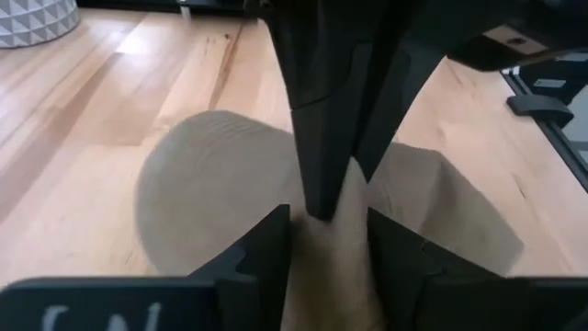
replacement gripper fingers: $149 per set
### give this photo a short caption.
black gripper fingers pinching a piece of beige fabric on a wooden surface.

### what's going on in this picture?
dark robotic fingers are holding a fold of soft tan cloth above a light wood surface, with a patterned object in the top left corner.

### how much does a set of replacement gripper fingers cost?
a set costs $149.

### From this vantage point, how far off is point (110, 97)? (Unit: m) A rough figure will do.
0.30 m

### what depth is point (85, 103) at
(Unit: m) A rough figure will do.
0.30 m

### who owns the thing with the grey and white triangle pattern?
can't tell from the photo

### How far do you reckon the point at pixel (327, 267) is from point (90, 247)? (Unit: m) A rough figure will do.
0.18 m

